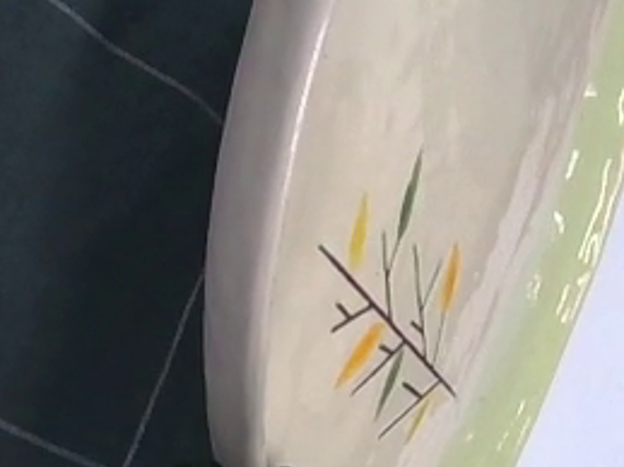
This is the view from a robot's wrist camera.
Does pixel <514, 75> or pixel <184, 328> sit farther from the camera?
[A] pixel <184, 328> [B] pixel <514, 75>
A

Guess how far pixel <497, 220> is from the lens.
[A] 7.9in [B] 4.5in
A

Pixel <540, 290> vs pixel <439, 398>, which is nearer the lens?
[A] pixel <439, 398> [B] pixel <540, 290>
A

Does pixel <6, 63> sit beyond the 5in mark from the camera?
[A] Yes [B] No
A

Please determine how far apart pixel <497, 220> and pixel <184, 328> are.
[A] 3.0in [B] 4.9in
A

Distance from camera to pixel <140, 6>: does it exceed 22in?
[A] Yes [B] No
B

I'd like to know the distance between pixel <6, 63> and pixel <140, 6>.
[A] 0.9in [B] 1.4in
B

